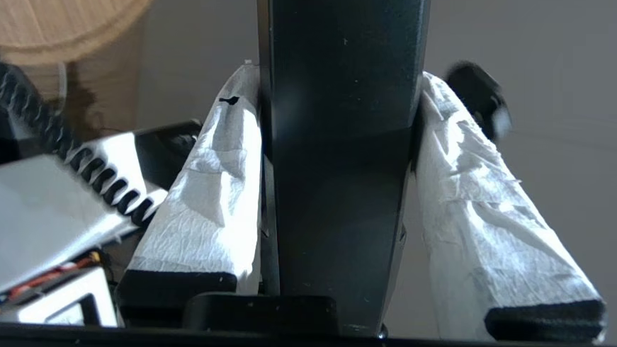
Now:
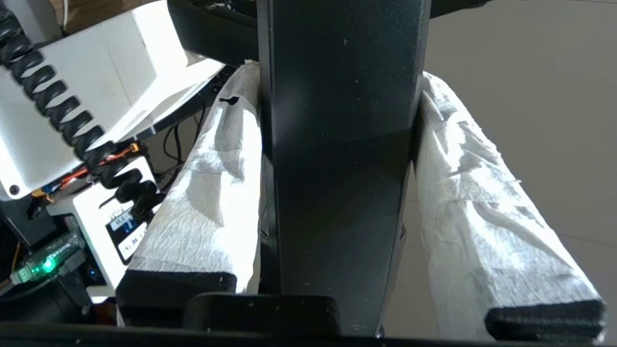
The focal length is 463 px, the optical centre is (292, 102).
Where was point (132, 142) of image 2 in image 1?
[94, 251]
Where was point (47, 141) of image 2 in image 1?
[4, 250]
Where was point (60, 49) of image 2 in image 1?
[29, 166]
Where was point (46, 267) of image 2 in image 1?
out of view
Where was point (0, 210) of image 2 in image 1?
out of view
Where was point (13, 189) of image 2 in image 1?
out of view
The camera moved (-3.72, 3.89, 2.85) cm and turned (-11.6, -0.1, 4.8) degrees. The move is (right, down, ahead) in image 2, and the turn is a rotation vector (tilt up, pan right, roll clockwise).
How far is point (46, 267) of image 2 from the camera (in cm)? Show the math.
In image 1: out of view, so can't triangulate
Depth ≈ 47.6 cm
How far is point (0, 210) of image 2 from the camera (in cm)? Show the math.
In image 1: out of view, so can't triangulate
Depth ≈ 46.0 cm
